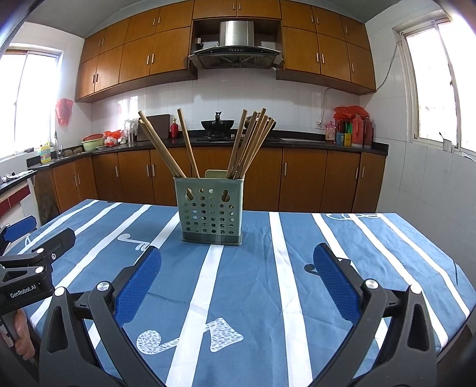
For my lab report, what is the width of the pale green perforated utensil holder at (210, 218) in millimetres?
128 millimeters
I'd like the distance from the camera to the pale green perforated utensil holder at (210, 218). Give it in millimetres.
358 millimeters
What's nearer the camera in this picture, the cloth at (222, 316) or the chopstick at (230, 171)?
the cloth
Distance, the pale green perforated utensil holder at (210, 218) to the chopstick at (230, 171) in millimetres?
104 millimeters
